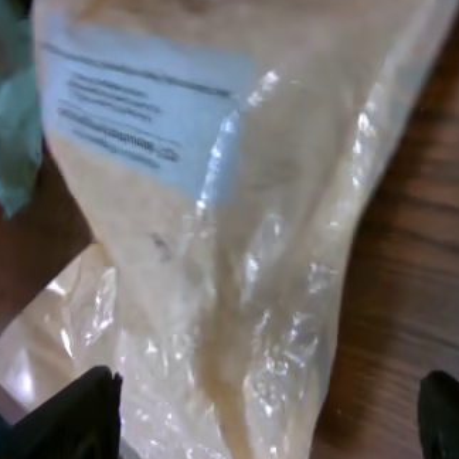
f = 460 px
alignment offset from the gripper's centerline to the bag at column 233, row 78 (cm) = left by 1.0 / up by 5.9
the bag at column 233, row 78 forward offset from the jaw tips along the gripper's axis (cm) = 3.1
